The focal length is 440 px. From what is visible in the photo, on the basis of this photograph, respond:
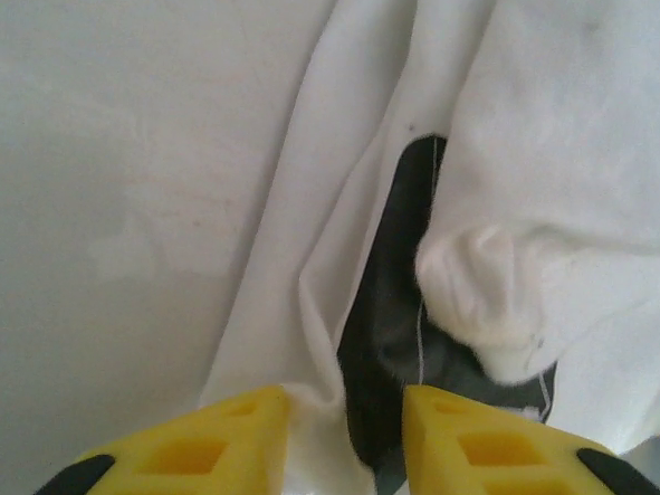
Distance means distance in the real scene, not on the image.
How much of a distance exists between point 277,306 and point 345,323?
1.6 centimetres

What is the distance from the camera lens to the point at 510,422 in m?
0.072

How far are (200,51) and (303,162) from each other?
0.106ft

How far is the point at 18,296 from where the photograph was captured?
0.258 feet

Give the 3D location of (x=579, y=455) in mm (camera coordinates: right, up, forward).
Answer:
(36, -30, 62)

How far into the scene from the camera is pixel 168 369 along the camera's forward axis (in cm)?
9.4

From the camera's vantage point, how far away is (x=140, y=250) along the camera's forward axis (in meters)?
0.089

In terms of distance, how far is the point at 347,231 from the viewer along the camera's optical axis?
0.318 ft

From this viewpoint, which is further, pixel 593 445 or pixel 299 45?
pixel 299 45

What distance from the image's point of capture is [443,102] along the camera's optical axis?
0.097 metres

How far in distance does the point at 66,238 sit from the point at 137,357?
27mm

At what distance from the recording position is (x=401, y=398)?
0.292ft

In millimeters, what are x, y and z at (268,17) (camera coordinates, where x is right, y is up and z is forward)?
(-14, 51, 97)

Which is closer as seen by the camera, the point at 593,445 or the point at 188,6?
the point at 593,445

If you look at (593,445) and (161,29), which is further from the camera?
(161,29)

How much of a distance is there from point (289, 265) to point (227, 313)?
0.018 meters

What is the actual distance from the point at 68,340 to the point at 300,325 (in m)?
0.045

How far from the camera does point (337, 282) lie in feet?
0.311

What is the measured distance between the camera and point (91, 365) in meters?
0.086

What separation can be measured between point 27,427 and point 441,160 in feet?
0.315

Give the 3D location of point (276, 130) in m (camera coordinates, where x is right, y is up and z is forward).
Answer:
(-0.012, 0.027, 0.101)
